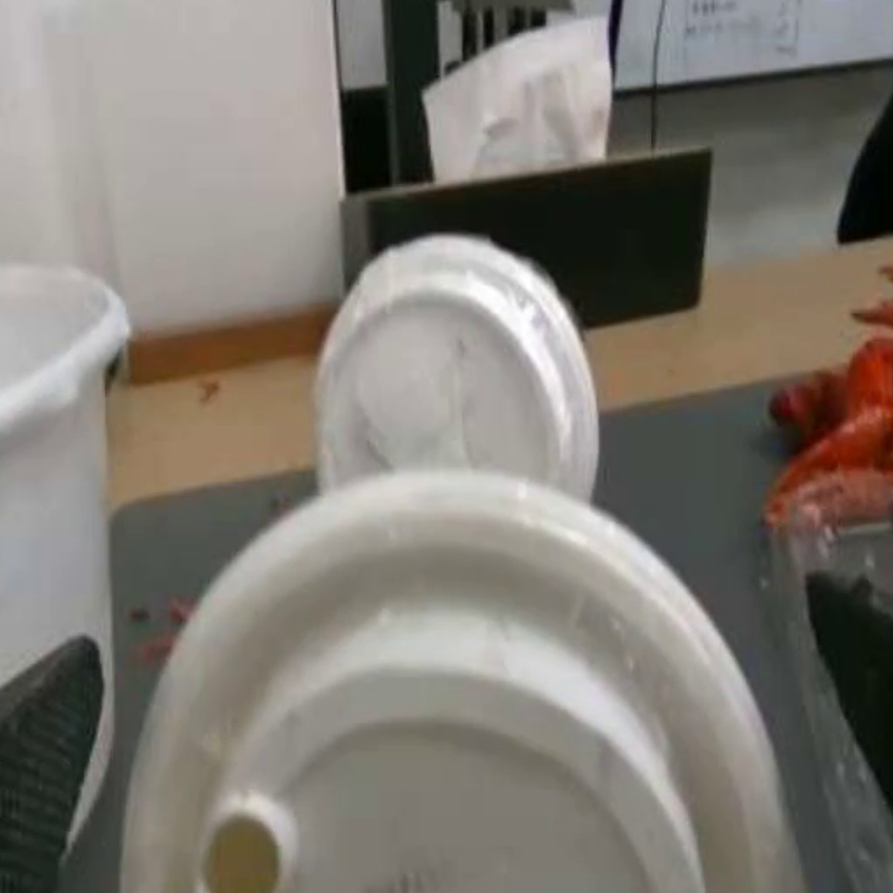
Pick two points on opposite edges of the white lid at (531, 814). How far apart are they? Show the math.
True size: about 8.4 cm
Edge pixels: (125, 842), (780, 798)
Size in pixels = sqrt((780 - 125)^2 + (842 - 798)^2) = 656 px
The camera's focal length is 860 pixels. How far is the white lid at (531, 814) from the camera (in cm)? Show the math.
Depth = focal length * true size / size in pixels = 860 * 8.4 / 656 = 11.0 cm
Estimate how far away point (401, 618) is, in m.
0.101
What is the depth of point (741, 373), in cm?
46.6
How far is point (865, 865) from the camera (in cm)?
17.7
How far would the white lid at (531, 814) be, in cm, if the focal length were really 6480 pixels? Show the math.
Depth = focal length * true size / size in pixels = 6480 * 8.4 / 656 = 83.0 cm
